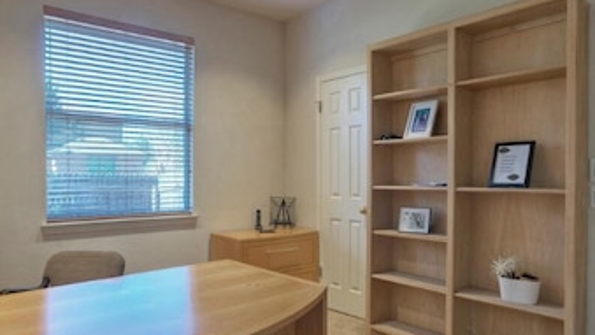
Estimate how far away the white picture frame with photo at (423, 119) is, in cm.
328.5
